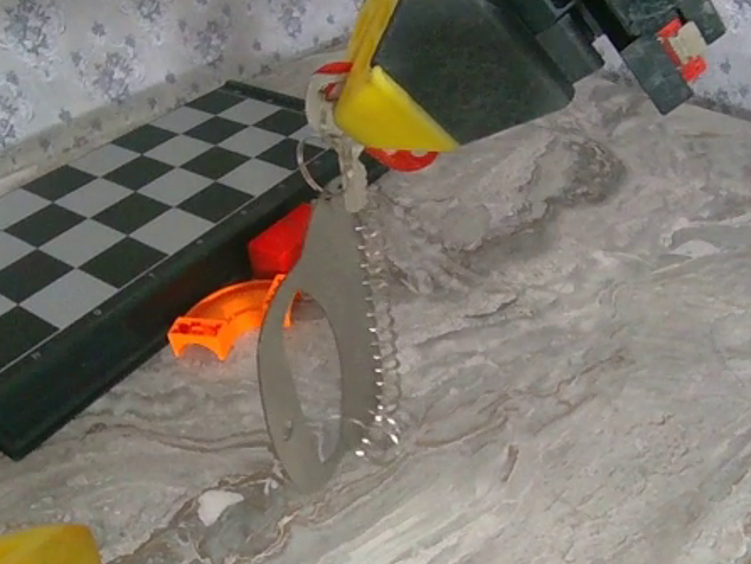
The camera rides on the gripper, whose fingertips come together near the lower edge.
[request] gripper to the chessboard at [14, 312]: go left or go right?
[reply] left
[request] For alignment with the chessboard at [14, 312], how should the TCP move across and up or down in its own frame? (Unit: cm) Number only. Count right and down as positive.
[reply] [-23.3, 8.8]
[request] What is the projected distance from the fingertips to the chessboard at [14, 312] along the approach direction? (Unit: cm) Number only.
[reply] 26.5
